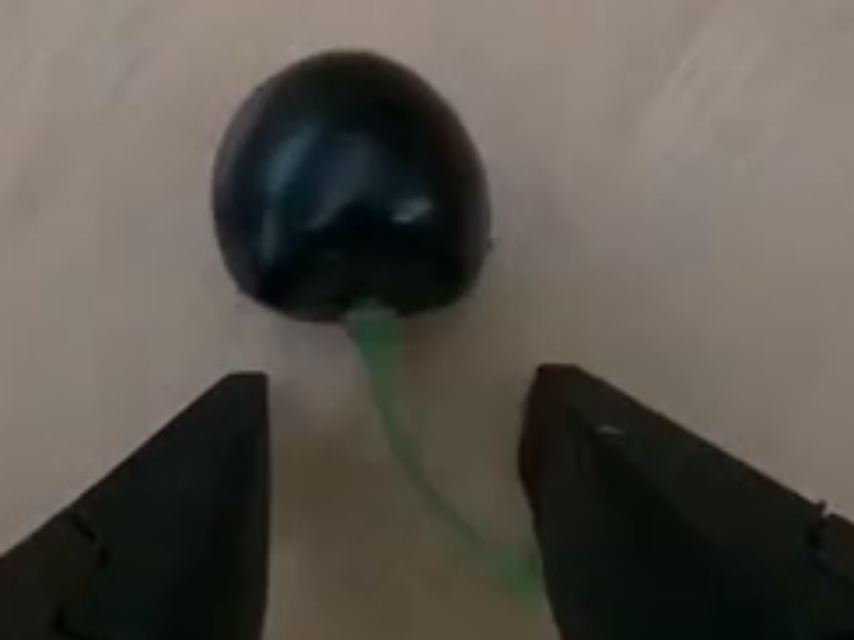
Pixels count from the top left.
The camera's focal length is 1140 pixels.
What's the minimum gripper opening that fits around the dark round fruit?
2.4 centimeters.
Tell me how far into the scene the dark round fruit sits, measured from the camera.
9.4 centimeters.
